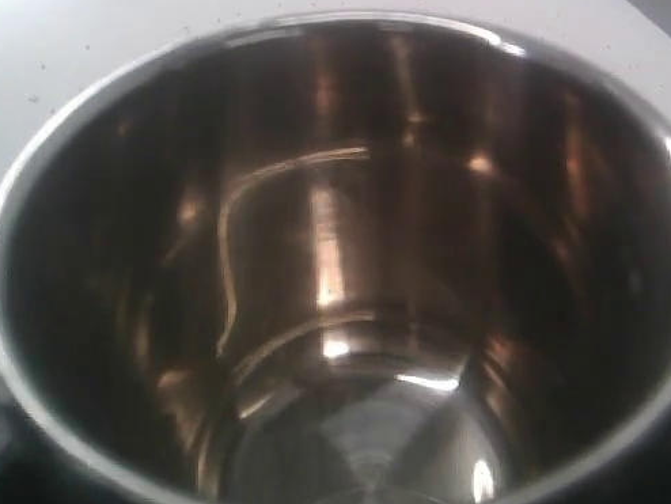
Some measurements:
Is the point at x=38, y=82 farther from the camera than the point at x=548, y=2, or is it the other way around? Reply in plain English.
The point at x=548, y=2, it's more distant.

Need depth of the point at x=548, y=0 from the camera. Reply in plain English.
The point at x=548, y=0 sits about 0.441 metres away.

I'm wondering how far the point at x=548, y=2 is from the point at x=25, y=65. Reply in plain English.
It comes to 0.326 metres.

